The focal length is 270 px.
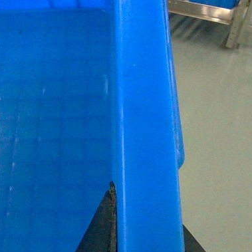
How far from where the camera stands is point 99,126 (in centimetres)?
24.3

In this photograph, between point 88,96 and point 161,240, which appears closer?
point 161,240

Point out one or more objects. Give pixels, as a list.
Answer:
- steel rack (206, 13)

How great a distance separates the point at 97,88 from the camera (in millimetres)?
257

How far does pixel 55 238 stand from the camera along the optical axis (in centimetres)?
20.6

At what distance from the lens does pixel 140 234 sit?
0.066 metres

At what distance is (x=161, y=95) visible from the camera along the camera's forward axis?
0.077m

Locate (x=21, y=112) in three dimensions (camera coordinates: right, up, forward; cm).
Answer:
(-9.9, 1.3, 24.6)

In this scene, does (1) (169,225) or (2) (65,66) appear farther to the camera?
(2) (65,66)

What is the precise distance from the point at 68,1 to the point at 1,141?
16.3cm

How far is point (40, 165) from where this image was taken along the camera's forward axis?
0.746 feet

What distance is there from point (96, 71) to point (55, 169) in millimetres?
104

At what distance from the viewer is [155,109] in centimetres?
7.5

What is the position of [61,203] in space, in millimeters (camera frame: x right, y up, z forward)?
(-54, -64, 216)

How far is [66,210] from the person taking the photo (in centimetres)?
21.4

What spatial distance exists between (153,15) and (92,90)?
0.172 metres

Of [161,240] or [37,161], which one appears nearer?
[161,240]

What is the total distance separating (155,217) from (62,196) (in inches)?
6.56
